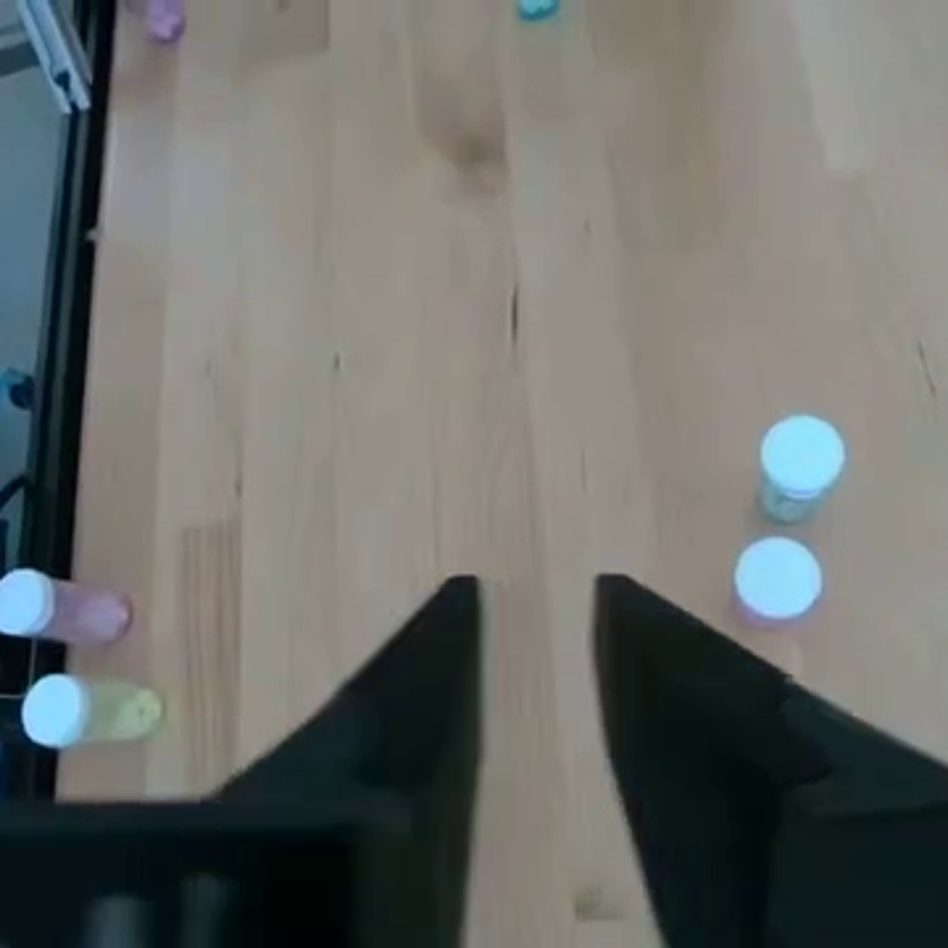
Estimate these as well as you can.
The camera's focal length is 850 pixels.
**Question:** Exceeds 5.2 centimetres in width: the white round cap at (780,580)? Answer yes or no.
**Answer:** No.

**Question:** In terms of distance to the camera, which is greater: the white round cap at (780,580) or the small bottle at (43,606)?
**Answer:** The small bottle.

